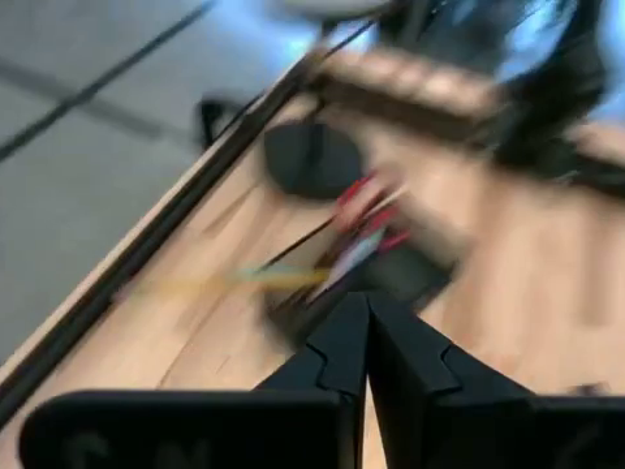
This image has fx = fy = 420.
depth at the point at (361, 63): 75.4cm
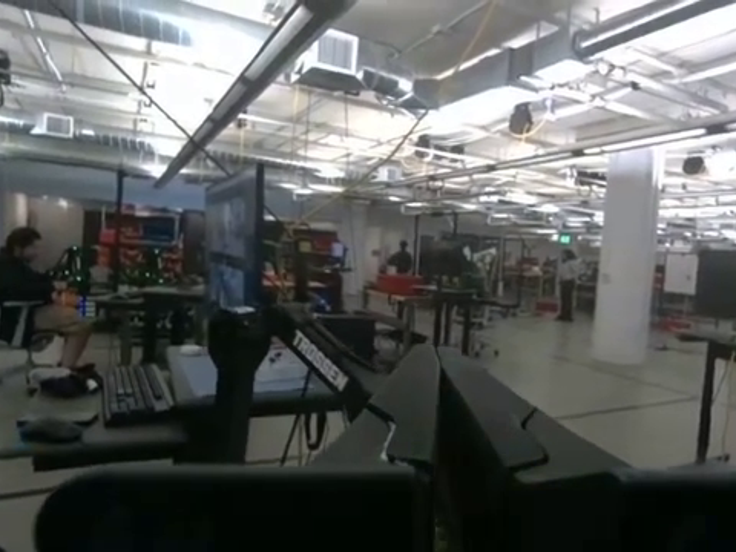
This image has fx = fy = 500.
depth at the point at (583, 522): 4.2cm
